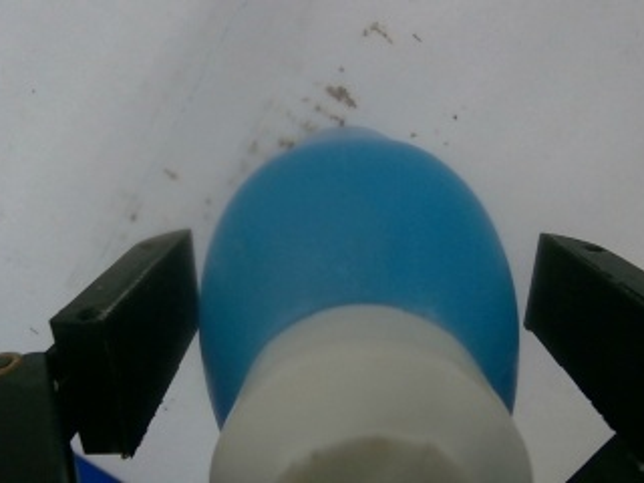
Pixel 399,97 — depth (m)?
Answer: 0.211 meters
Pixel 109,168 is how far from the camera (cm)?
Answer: 22.5 centimeters
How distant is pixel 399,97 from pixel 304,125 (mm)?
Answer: 48 millimeters
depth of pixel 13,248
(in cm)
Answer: 23.7 centimeters
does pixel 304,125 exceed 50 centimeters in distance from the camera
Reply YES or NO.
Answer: NO
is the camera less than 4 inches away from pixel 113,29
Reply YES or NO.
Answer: NO
